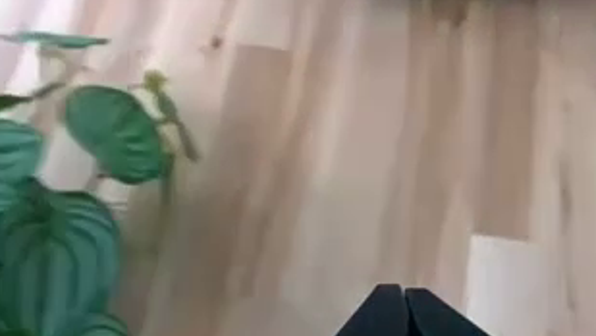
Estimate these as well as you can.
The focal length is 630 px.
<question>The surface at (x=595, y=84) farther than the surface at (x=6, y=136) by? Roughly is fine.</question>
<answer>102 millimetres</answer>
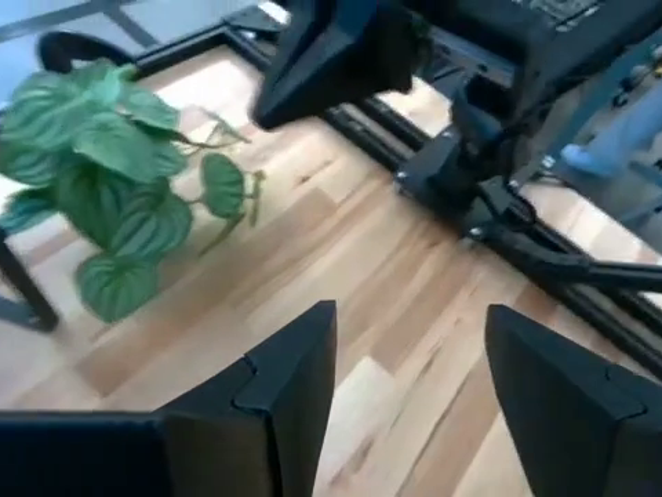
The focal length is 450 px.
<question>The surface at (x=257, y=80) farther than the surface at (x=517, y=337) by? Roughly is fine.</question>
<answer>506 millimetres</answer>
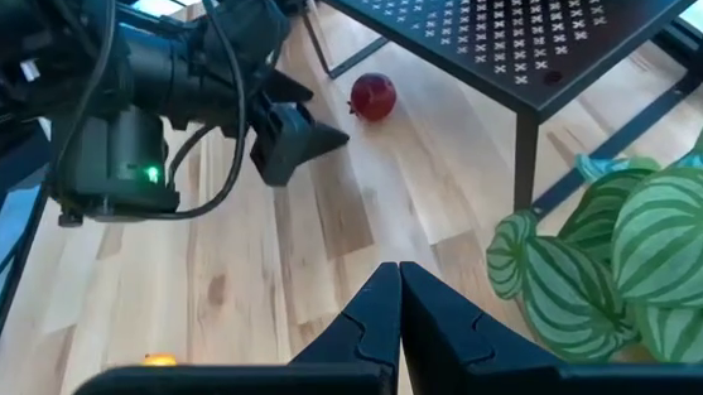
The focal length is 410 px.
<question>The surface at (x=467, y=81) farther than the surface at (x=437, y=380) by? Roughly is fine.</question>
<answer>184 millimetres</answer>
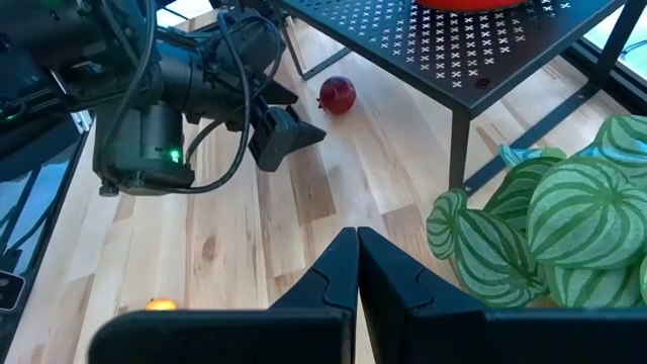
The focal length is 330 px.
<question>The surface at (x=107, y=241) farther than the surface at (x=599, y=175) by? Roughly is fine.</question>
<answer>263 millimetres</answer>
